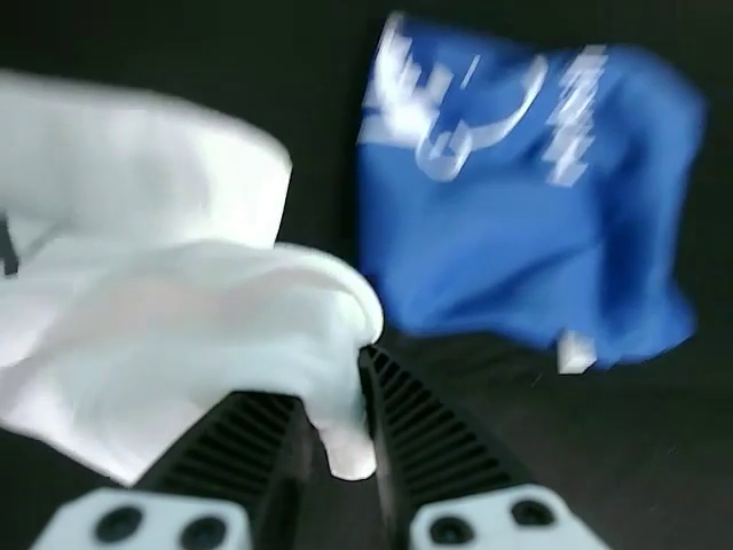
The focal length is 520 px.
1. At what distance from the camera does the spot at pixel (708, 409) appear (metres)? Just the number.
0.288
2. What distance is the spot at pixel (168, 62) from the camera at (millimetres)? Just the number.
255
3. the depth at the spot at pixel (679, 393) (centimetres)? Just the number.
28.6
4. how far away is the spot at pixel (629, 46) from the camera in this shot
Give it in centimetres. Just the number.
30.5
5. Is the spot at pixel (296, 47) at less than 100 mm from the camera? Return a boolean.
False
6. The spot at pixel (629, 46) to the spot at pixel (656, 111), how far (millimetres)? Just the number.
71
